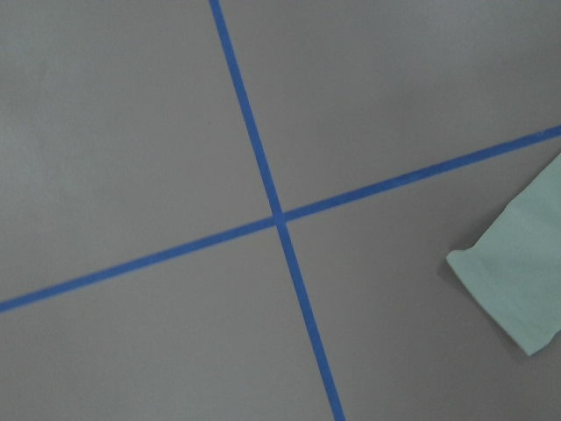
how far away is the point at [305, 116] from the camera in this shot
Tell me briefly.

Measured from the camera, the point at [305, 116] is 41.1cm away.

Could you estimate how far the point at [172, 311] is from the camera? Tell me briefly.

In this image, the depth of the point at [172, 311] is roughly 40.1cm.

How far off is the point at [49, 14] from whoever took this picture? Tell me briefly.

The z-distance from the camera to the point at [49, 14] is 43.7cm.

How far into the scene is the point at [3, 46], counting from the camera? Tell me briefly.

Seen from the camera, the point at [3, 46] lies at a depth of 43.7cm.

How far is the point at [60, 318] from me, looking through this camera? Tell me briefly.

The point at [60, 318] appears at a camera distance of 40.7cm.

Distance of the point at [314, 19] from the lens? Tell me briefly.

Measured from the camera, the point at [314, 19] is 41.9cm away.

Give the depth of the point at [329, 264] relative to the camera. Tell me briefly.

The depth of the point at [329, 264] is 39.6cm.

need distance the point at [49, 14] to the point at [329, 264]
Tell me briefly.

Measured point to point, the point at [49, 14] and the point at [329, 264] are 39.9cm apart.

